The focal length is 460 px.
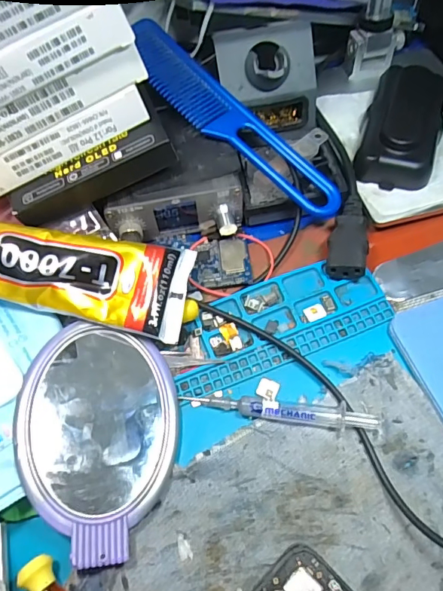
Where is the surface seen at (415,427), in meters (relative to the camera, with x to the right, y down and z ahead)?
(0.102, 0.069, 0.239)

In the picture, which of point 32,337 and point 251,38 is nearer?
point 32,337

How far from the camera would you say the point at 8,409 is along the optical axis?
233mm

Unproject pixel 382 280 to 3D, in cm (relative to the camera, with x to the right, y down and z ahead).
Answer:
(10.0, -1.0, 28.4)

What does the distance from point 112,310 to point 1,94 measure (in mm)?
122

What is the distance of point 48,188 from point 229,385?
156 millimetres

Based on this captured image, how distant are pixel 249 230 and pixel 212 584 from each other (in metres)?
0.210

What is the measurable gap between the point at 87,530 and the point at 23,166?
0.649 ft

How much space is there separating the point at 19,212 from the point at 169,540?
196 millimetres

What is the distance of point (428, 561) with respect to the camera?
0.213m

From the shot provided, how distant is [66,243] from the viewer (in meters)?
0.255

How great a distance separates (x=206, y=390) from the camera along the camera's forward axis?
258mm

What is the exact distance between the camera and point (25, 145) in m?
0.256

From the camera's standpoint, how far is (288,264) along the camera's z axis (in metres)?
0.298

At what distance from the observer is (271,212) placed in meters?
0.308

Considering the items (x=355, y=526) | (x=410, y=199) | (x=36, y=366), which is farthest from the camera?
(x=410, y=199)

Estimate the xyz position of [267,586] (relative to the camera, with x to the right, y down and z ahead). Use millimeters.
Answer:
(21, 134, 210)

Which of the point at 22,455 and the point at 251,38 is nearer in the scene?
the point at 22,455

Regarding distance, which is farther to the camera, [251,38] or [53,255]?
[251,38]

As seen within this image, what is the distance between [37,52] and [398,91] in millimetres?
234

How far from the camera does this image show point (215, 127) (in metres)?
0.294

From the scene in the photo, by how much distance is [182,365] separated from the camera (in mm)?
264

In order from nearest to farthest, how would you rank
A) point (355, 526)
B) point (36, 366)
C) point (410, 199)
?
point (355, 526) < point (36, 366) < point (410, 199)
